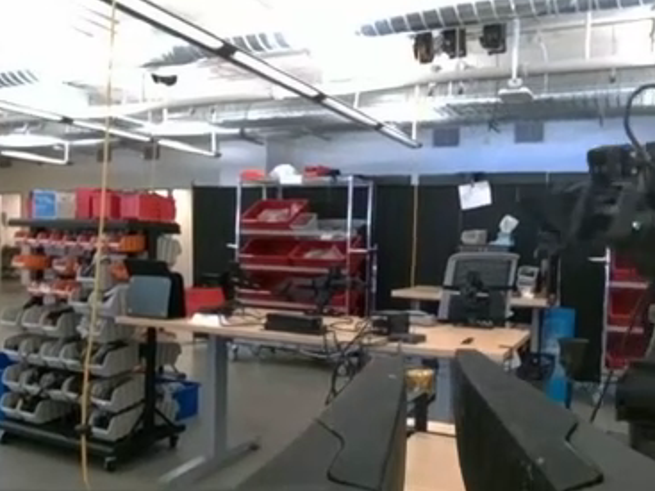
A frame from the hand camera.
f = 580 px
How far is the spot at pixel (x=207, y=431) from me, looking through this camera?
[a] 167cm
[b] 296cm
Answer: b
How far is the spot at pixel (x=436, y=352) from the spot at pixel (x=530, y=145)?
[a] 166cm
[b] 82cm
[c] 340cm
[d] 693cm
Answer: c
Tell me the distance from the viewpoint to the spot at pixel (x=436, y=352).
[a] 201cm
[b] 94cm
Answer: a
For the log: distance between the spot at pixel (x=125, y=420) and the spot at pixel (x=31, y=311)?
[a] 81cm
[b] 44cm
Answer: a
